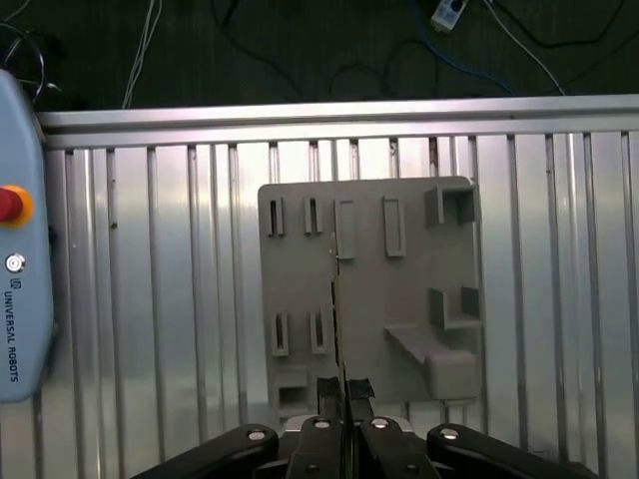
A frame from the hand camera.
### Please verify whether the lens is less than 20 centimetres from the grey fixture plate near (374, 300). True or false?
false

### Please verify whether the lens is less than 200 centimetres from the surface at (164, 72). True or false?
true

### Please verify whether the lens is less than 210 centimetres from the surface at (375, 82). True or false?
true

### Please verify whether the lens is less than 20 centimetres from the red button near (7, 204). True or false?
false

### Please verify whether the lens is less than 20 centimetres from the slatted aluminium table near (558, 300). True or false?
false

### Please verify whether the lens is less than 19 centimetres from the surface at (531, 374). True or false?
false

